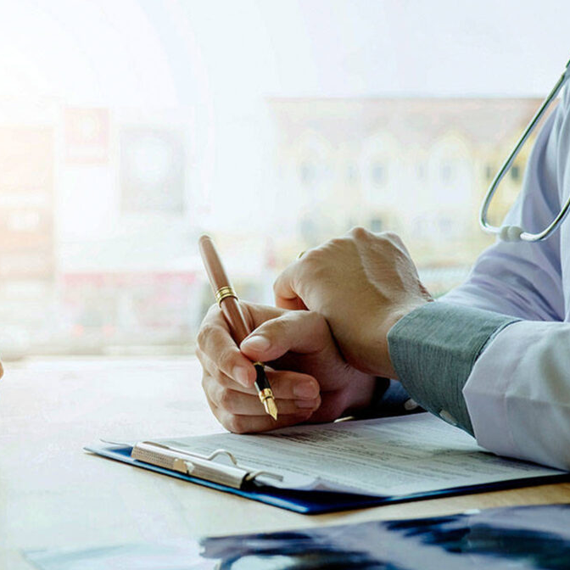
Determine the physical width of the pen. Measure in millimeters.
13 mm.
How wide do my fingers need to spread to hold the lab coat sleeve cuff @ (442, 354)? Measure in millimeters.
71 mm.
Okay, the pen versus the clipboard clip: which one's closer to the camera?
The clipboard clip.
